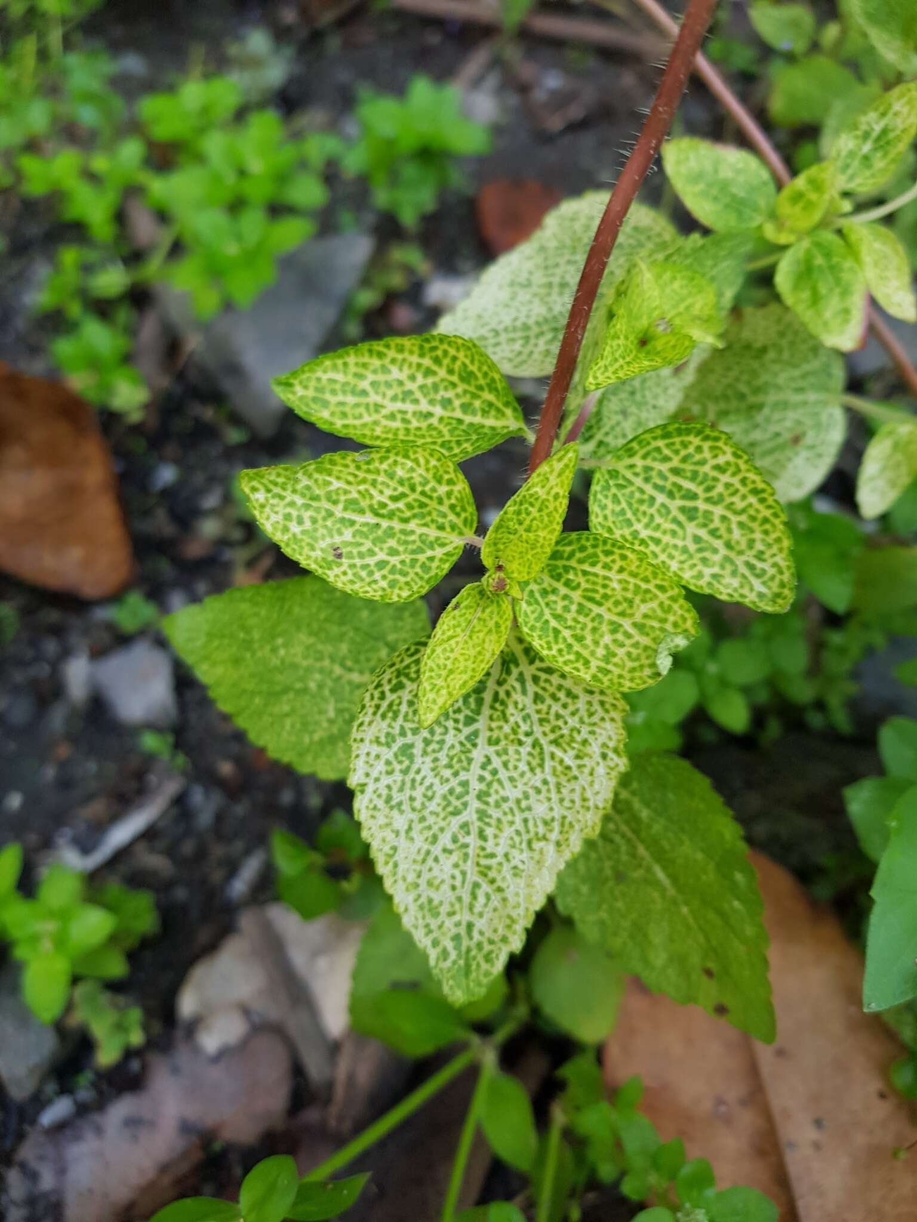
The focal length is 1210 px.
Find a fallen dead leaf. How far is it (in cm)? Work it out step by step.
Pixel: (513, 210)
Edge pixels: (480, 235), (551, 187)
Size in pixels = √((551 − 480)² + (235 − 187)²) = 86 px
Physical size ≈ 2.1 cm
Distance = focal length × physical size ÷ size in pixels = 1210 × 2.1 ÷ 86 = 29.5 cm
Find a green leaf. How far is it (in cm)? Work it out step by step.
Pixel: (482, 803)
Edge pixels: (445, 994), (526, 645)
Size in pixels = √((526 − 445)² + (994 − 645)²) = 358 px
Physical size ≈ 4.7 cm
Distance = focal length × physical size ÷ size in pixels = 1210 × 4.7 ÷ 358 = 15.9 cm
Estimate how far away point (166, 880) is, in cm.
25.5
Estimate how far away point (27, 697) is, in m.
0.27
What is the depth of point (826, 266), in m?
0.17
